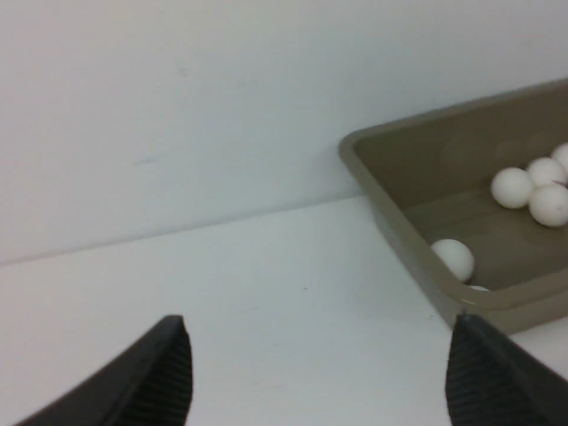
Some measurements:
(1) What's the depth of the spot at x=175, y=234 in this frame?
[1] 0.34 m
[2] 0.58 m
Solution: [2] 0.58 m
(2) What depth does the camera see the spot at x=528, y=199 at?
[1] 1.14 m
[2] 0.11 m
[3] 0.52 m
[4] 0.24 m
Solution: [3] 0.52 m
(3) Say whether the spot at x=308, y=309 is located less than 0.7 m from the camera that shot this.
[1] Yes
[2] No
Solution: [1] Yes
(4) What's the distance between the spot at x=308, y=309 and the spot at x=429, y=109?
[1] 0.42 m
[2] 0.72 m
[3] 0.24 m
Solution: [3] 0.24 m
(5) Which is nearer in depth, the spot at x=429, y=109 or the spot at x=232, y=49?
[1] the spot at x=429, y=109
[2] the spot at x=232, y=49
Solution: [2] the spot at x=232, y=49
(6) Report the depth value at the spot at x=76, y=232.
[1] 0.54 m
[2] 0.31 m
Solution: [1] 0.54 m
